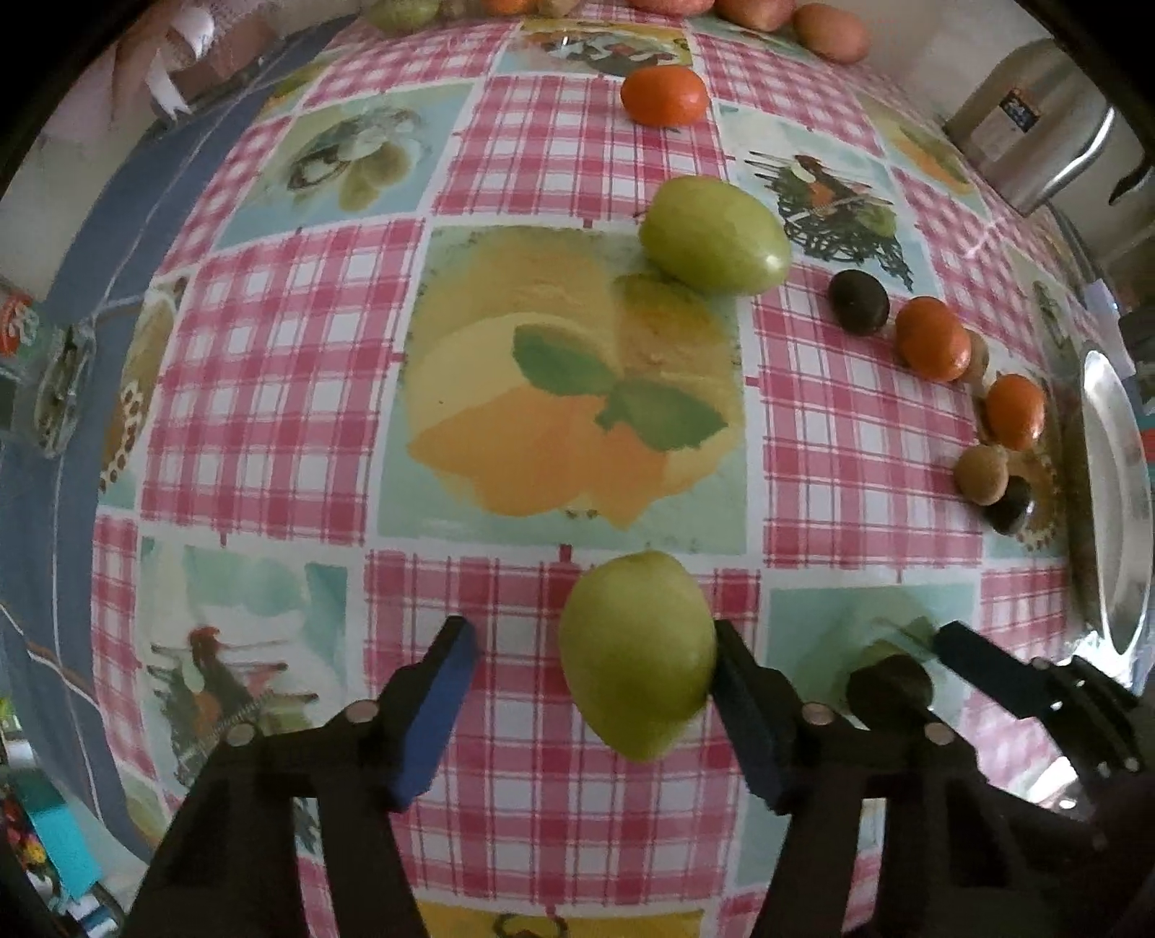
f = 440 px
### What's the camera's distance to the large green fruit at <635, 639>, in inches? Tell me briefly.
Measured from the camera, the large green fruit at <635, 639> is 3.5in away.

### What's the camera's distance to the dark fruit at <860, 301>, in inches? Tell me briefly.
Measured from the camera, the dark fruit at <860, 301> is 5.0in away.

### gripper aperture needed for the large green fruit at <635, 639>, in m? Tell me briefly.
Side to side, the width of the large green fruit at <635, 639> is about 0.035m.

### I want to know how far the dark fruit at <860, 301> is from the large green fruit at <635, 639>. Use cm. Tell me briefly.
Going straight from the dark fruit at <860, 301> to the large green fruit at <635, 639> covers 14.2cm.

